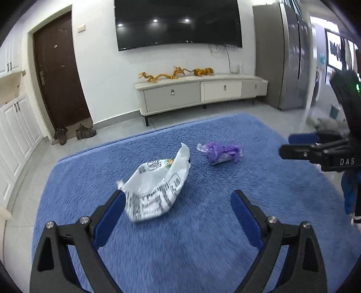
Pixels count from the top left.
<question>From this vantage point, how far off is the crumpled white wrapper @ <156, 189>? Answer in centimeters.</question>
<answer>18.5</answer>
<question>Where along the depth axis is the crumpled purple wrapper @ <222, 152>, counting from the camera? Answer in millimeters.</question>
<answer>223</answer>
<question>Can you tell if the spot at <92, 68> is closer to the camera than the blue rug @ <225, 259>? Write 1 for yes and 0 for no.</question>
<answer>0</answer>
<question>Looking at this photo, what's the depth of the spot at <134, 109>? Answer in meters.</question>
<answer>1.519</answer>
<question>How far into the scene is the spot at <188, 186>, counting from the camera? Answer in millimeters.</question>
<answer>205</answer>
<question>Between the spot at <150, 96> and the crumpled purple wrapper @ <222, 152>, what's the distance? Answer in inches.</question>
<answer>45.9</answer>
